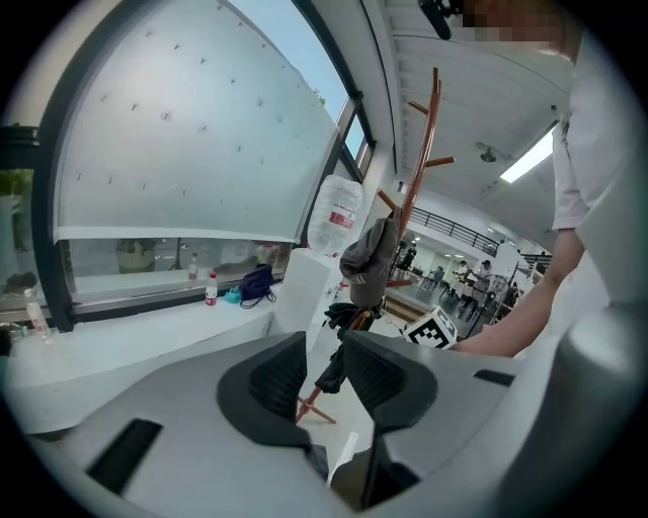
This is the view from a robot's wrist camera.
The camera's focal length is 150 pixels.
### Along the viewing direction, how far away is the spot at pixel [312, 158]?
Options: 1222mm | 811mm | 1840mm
1222mm

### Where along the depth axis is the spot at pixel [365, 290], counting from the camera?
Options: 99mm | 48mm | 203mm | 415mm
415mm

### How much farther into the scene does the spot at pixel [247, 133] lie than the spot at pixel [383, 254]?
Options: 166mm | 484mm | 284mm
284mm

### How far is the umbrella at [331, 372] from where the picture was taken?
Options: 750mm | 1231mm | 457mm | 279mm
457mm

